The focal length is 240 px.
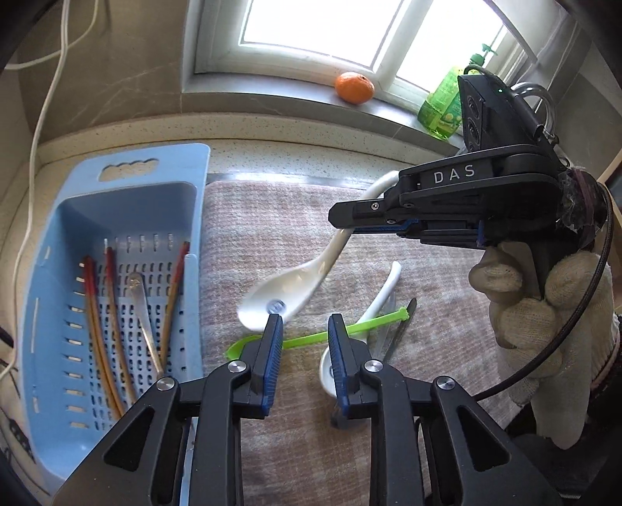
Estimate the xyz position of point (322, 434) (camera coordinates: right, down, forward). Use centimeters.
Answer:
(1.3, 14.6, 16.0)

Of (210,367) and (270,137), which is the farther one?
(270,137)

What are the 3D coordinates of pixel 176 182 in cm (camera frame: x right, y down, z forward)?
(-11.6, -6.8, 18.3)

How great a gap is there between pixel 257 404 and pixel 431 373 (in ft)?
0.738

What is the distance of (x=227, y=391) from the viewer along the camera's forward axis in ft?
0.208

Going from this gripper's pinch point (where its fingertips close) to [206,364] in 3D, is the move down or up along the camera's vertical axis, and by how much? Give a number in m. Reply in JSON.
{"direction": "down", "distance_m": 0.052}

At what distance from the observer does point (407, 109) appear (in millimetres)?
472

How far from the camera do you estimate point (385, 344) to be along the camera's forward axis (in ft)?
0.705

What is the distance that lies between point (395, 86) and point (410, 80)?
0.082 metres

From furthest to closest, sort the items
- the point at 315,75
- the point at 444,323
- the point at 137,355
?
the point at 315,75 → the point at 444,323 → the point at 137,355

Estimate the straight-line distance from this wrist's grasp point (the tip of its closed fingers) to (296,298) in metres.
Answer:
0.041

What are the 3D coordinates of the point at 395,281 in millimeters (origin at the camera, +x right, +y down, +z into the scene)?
(89, 23, 229)

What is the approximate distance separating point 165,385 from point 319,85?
52.0cm

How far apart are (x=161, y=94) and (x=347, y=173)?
347mm

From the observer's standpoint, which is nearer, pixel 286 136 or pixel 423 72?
pixel 286 136

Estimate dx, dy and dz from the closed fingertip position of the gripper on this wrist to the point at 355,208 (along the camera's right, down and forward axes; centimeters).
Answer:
(3.2, -6.8, 2.0)

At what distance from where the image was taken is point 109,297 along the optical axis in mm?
181

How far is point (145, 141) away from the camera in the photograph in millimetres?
306

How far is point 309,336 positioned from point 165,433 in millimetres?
154

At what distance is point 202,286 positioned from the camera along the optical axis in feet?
0.660

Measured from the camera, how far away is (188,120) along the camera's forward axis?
305mm

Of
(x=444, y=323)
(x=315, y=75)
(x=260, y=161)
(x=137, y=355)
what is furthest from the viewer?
(x=315, y=75)

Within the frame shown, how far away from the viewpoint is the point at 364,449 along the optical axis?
0.522 ft

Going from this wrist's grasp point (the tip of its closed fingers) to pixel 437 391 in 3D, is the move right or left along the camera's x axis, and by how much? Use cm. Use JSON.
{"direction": "right", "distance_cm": 4.2}

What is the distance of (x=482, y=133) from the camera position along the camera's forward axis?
10.7cm

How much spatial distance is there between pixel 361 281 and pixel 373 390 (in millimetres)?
179

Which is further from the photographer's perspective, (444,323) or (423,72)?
(423,72)
